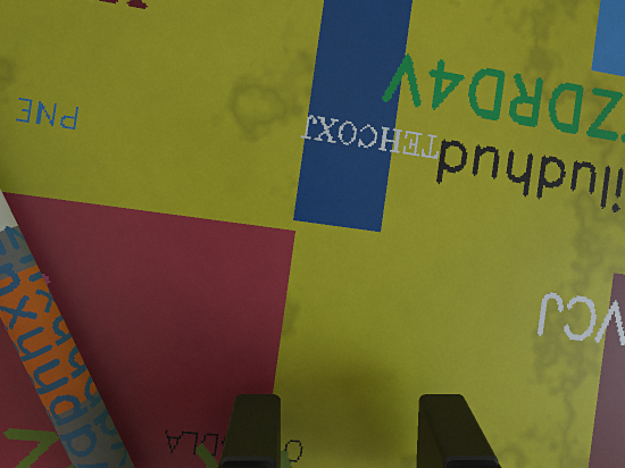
How much should the end effector move right or left, up or down, and forward or back to get to the pen? Reply in plain English. -> Expressed in the hand's own frame, the displacement to the pen is 0.061 meters left, 0.033 meters up and 0.007 meters back.
is point (585,47) more right than the gripper fingers
(Y/N) -> Y
By how much should the gripper move forward to bring its tips level with point (427,390)? Reply in plain English. -> The forward distance from the fingertips along the gripper's pointing direction to point (427,390) is 0.009 meters.
What horizontal-and-vertical displacement aligns the gripper with point (548,141)? Reply in plain English. -> Aiming the tool tip at point (548,141) without moving forward requires 0.047 meters right and 0.061 meters up.
up or down in the cam view to aim at point (585,47)
Reply in plain English. -> For the jaws to point directly at point (585,47), the camera frame direction is up.
